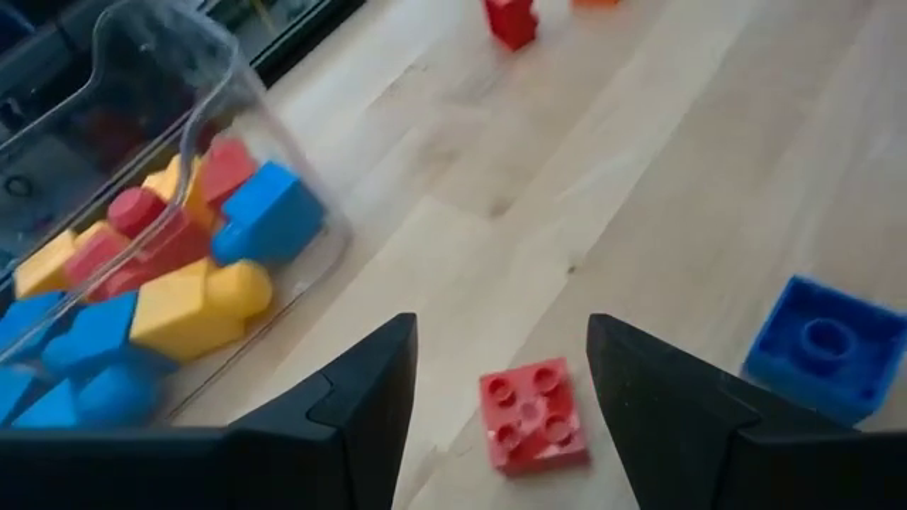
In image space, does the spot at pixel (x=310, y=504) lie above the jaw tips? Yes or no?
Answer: No.
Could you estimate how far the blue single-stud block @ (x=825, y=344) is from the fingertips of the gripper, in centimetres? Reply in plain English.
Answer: Around 11.0 cm to the blue single-stud block @ (x=825, y=344).
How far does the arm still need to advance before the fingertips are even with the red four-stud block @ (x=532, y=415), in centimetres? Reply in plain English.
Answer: 3.2 cm or so.
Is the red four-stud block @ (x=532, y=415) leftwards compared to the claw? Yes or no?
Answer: No
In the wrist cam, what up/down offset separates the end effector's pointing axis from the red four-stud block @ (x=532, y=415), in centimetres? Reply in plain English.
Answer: Go 4.8 cm down.
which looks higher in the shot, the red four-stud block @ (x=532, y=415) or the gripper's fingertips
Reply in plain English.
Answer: In the shot, the gripper's fingertips appear higher than the red four-stud block @ (x=532, y=415).
